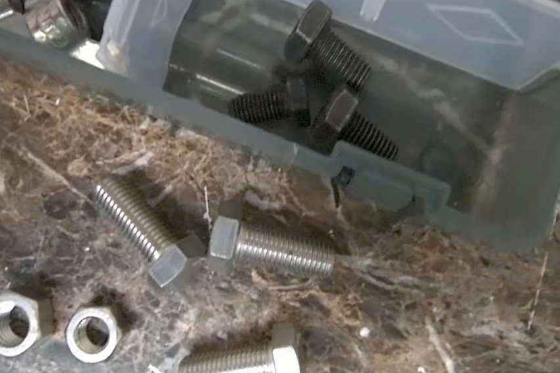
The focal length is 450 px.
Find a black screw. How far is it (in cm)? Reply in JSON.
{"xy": [312, 42], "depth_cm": 17.0}
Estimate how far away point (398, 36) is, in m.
0.182
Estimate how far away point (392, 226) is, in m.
0.191
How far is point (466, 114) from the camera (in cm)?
19.1
